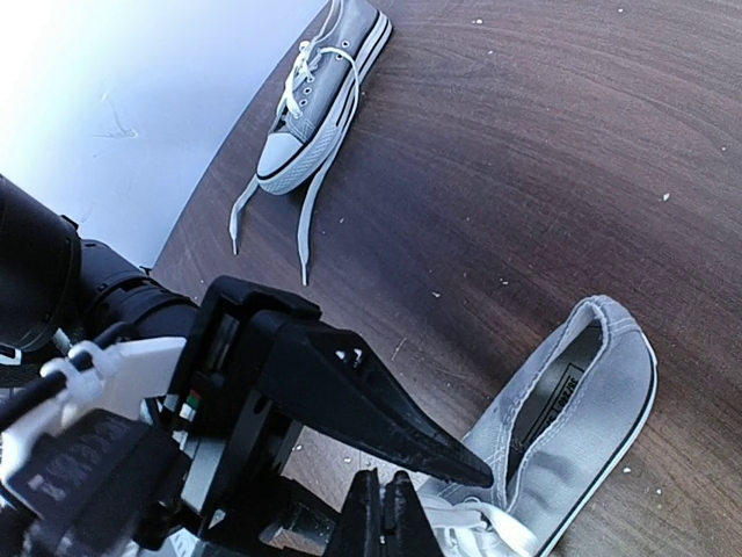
Q: lateral offset of the grey shoe at pixel (552, 435) from the end effector's fingertips. Use centimeters. Roughly is fine. Answer: right 7
Along the gripper's pointing direction, would the grey shoe at pixel (552, 435) lie beyond a 5 centimetres advance? Answer: no
